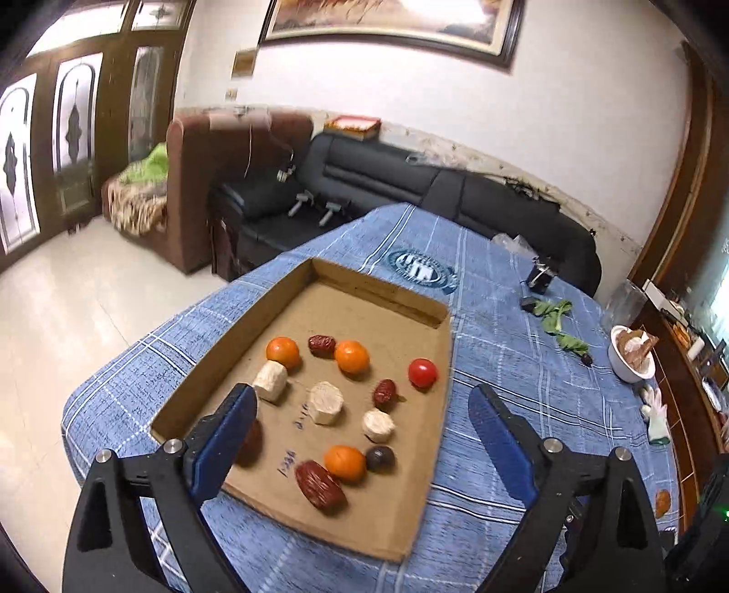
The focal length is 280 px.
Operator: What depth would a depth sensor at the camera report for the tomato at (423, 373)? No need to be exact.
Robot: about 11 inches
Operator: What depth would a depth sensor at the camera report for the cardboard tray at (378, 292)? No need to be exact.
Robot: about 15 inches
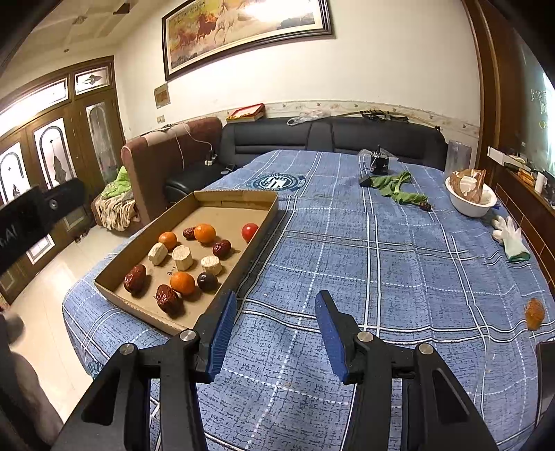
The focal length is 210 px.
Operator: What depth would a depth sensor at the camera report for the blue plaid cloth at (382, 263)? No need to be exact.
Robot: about 11 inches
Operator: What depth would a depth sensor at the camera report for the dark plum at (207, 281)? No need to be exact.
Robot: about 10 inches
